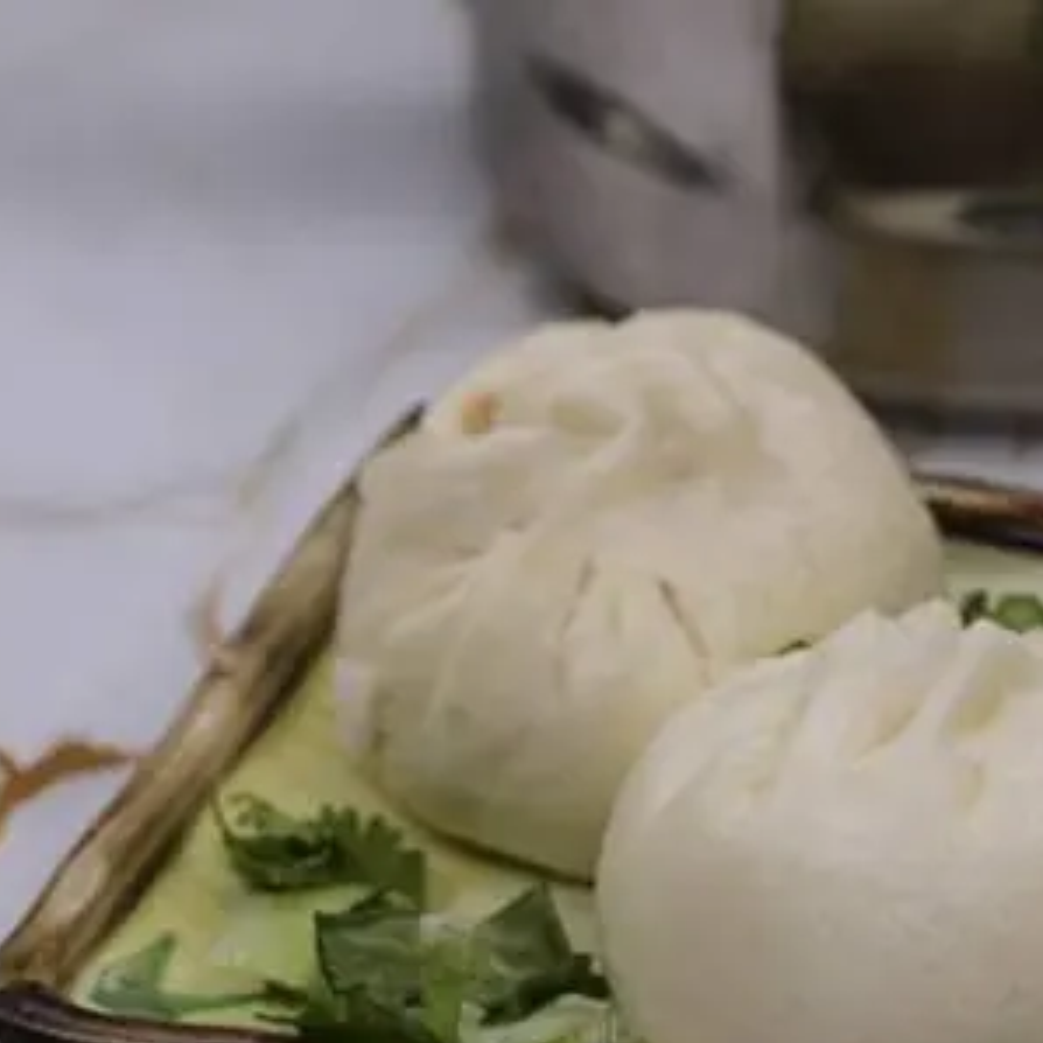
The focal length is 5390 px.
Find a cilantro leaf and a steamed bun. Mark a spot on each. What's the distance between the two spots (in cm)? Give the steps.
Cilantro leaf: pixel (162, 1002), depth ≈ 73.3 cm
Steamed bun: pixel (918, 883), depth ≈ 69.1 cm
Gap across the image ≈ 10.4 cm
Depth gap = 73.3 − 69.1 = 4.2 cm
Straight-line distance = √(gap across the image² + depth gap²) = √(10.4² + 4.2²) = 11.2 cm
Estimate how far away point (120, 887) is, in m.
0.747
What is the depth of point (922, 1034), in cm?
69.0
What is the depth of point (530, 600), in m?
0.755
